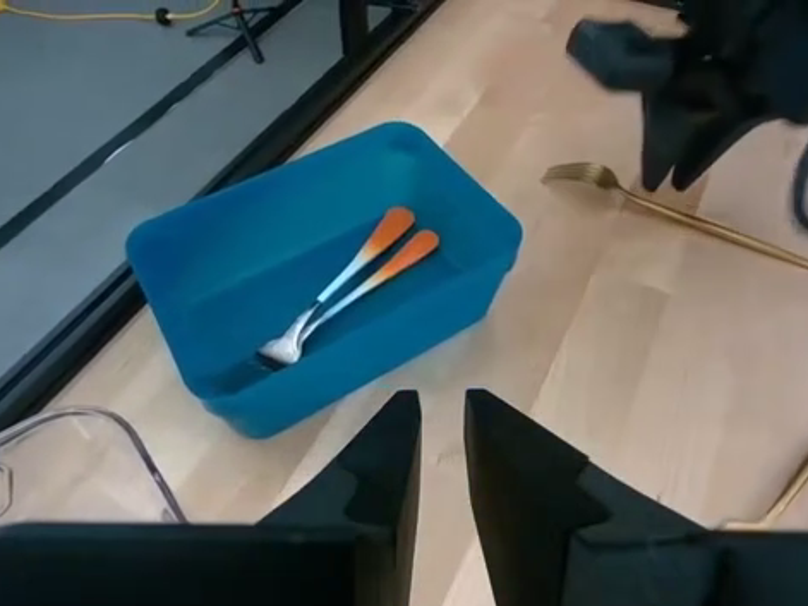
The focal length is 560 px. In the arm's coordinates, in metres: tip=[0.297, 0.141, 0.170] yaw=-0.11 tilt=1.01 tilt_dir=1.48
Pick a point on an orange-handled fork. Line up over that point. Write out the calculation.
Orange-handled fork: pixel (282, 345)
Going straight down, the gripper lands at: (421, 598)
Offset right in the image ≈ -0.072 m
Offset up in the image ≈ 0.119 m
Image right, in the arm's axes = (cos(yaw), sin(yaw)) = (cos(-0.11), sin(-0.11)) = (0.994, -0.110)
Image up, in the arm's axes = (-sin(yaw), cos(yaw)) = (0.110, 0.994)
Move = offset right × image right + offset up × image up = -0.072 × (0.994, -0.110) + 0.119 × (0.110, 0.994) = (-0.058, 0.126) m
Target = tip + move = (0.297, 0.141) + (-0.058, 0.126) = (0.239, 0.267) m
Length of the move = √((-0.058)² + 0.126²) = 0.139 m
Already lined up (within 0.02 m)? 0.139 ≥ 0.02, so no
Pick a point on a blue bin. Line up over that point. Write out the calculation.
Blue bin: pixel (235, 258)
Going straight down, the gripper lands at: (421, 598)
Offset right in the image ≈ -0.113 m
Offset up in the image ≈ 0.193 m
Image right, in the arm's axes = (cos(yaw), sin(yaw)) = (cos(-0.11), sin(-0.11)) = (0.994, -0.110)
Image up, in the arm's axes = (-sin(yaw), cos(yaw)) = (0.110, 0.994)
Move = offset right × image right + offset up × image up = -0.113 × (0.994, -0.110) + 0.193 × (0.110, 0.994) = (-0.091, 0.204) m
Target = tip + move = (0.297, 0.141) + (-0.091, 0.204) = (0.206, 0.345) m
Length of the move = √((-0.091)² + 0.204²) = 0.223 m
Already lined up (within 0.02 m)? 0.223 ≥ 0.02, so no
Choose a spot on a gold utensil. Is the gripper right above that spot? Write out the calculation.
Gold utensil: pixel (585, 172)
Going straight down, the gripper lands at: (421, 598)
Offset right in the image ≈ 0.130 m
Offset up in the image ≈ 0.281 m
Image right, in the arm's axes = (cos(yaw), sin(yaw)) = (cos(-0.11), sin(-0.11)) = (0.994, -0.110)
Image up, in the arm's axes = (-sin(yaw), cos(yaw)) = (0.110, 0.994)
Move = offset right × image right + offset up × image up = 0.130 × (0.994, -0.110) + 0.281 × (0.110, 0.994) = (0.160, 0.265) m
Target = tip + move = (0.297, 0.141) + (0.160, 0.265) = (0.457, 0.406) m
Length of the move = √(0.160² + 0.265²) = 0.310 m
Lined up (within 0.02 m)? 0.310 ≥ 0.02, so no
